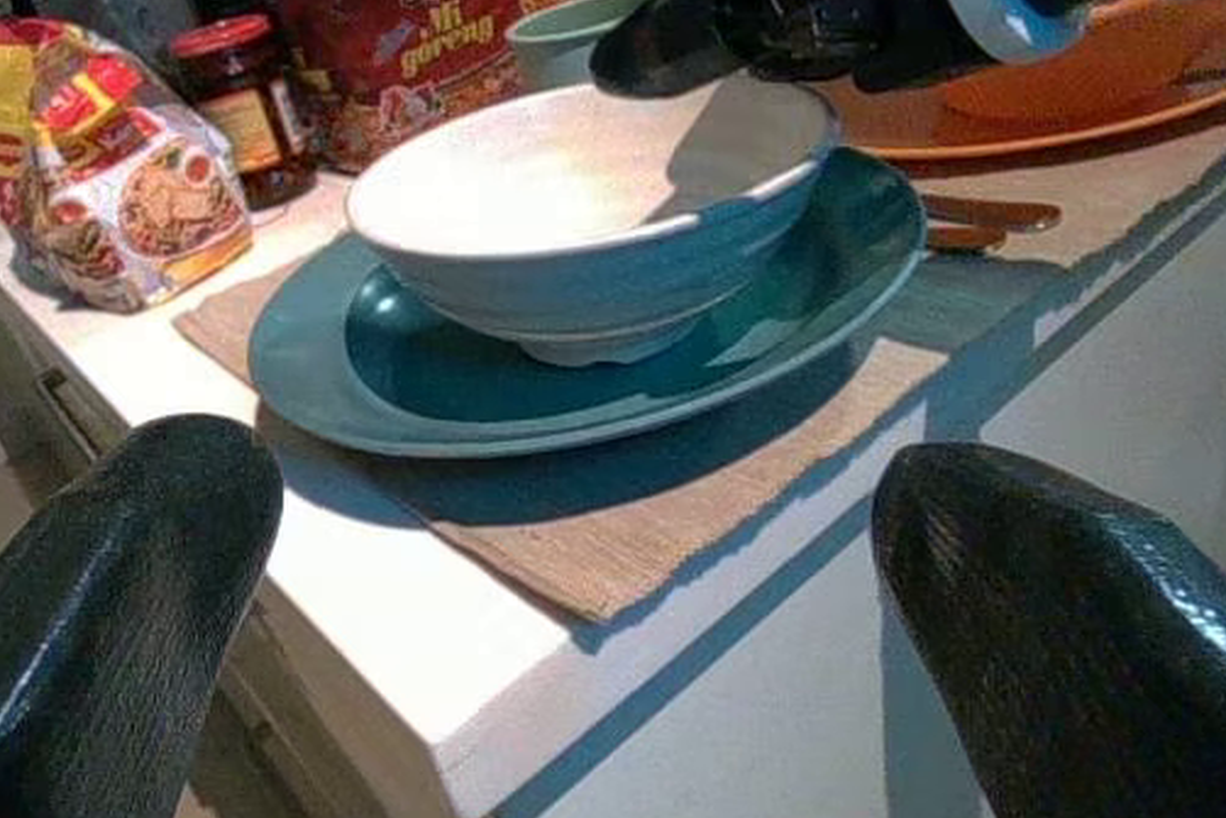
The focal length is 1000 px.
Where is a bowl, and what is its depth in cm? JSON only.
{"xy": [518, 216], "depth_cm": 36.5}
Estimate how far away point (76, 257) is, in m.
0.495
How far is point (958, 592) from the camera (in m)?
0.085
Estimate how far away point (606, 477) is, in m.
0.287
